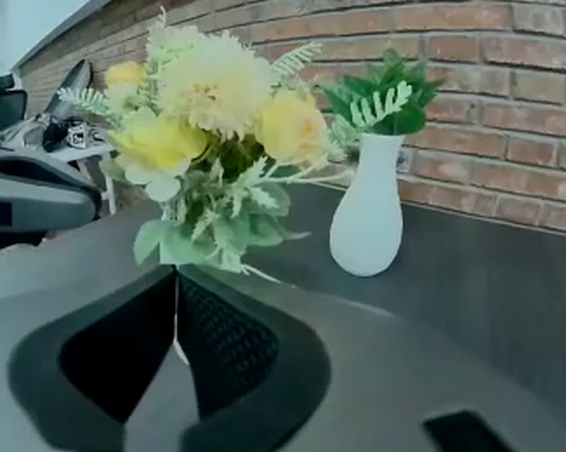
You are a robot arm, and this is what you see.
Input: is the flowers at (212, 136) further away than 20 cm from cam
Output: no
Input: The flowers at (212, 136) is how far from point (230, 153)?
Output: 1.3 cm
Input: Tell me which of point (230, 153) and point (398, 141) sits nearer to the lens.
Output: point (230, 153)
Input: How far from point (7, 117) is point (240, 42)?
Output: 217.5 cm
